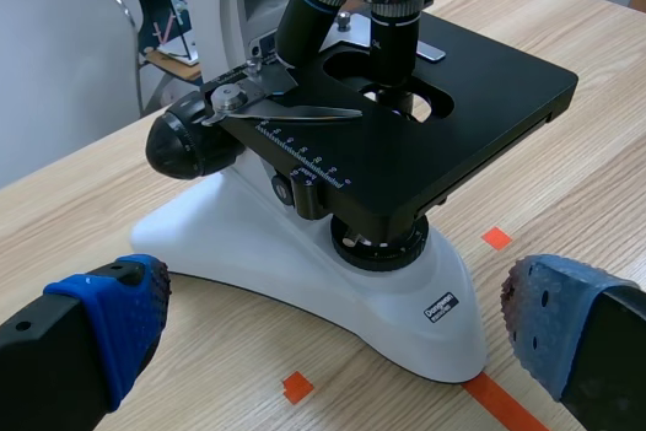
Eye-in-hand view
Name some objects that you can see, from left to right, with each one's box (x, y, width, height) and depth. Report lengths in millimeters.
orange tape: [282, 372, 31, 32], 350 mm
orange tape: [481, 227, 31, 23], 413 mm

